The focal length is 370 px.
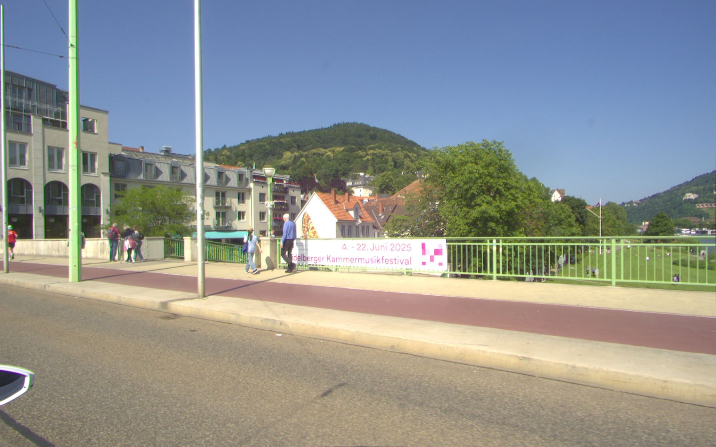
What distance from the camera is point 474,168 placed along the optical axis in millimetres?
27763

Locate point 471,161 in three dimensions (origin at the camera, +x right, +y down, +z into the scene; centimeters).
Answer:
(940, -548, 3034)

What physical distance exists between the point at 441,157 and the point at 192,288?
1234 inches

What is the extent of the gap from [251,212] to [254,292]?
162 feet

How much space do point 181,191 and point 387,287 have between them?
38.3 metres

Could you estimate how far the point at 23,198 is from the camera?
35167 millimetres

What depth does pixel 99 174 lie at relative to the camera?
39994mm

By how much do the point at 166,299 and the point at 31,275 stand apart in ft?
29.2

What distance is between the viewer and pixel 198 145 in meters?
7.75

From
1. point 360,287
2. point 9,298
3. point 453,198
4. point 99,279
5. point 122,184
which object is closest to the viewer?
point 360,287

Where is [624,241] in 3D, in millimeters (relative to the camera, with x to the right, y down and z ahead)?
(5598, 232, 7703)

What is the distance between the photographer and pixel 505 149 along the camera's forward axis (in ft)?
101

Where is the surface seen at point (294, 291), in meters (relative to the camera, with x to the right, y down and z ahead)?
(-1.45, 1.32, 8.20)

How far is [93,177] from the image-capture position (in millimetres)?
39453

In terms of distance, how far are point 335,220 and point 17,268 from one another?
36717 millimetres

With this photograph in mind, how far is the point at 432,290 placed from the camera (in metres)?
7.98

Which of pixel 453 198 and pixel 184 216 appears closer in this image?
pixel 453 198

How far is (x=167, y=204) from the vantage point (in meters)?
37.5

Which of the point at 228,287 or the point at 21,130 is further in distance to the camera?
the point at 21,130

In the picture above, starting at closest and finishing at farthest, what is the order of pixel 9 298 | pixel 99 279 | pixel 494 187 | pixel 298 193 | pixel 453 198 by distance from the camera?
pixel 9 298, pixel 99 279, pixel 494 187, pixel 453 198, pixel 298 193

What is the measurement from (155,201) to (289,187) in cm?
2756

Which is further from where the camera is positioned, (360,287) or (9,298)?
(9,298)

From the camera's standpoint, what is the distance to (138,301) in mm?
8000
